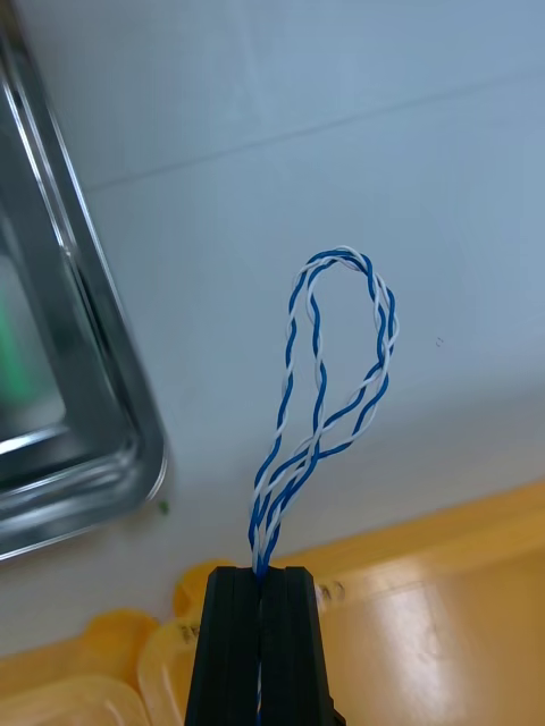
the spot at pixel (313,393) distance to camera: 26.8 cm
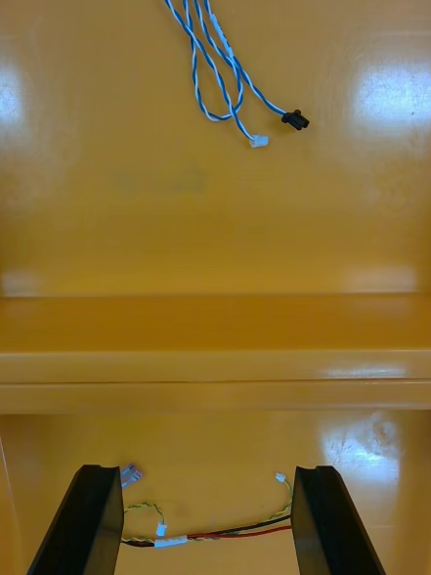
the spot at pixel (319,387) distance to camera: 17.1 cm
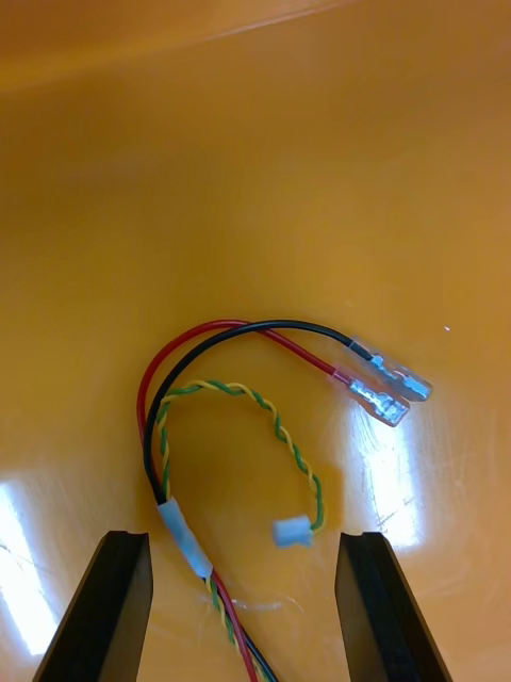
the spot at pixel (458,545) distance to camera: 12.0 cm
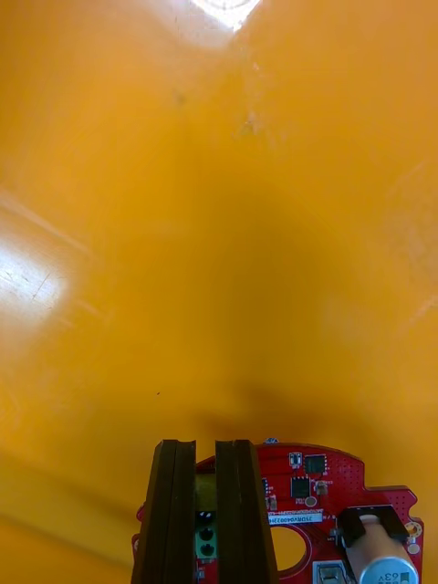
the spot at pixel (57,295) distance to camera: 11.0 cm
